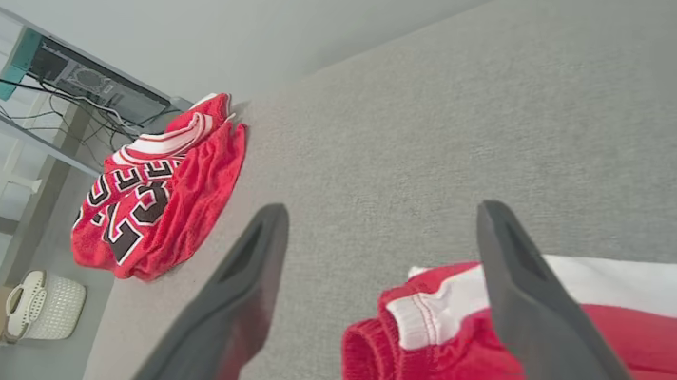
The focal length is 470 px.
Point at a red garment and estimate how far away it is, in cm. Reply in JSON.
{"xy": [164, 186], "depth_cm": 47.5}
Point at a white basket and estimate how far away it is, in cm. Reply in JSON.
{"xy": [46, 300], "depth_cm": 127.4}
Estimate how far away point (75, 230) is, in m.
0.478
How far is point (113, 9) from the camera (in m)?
0.832
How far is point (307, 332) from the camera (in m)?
0.310
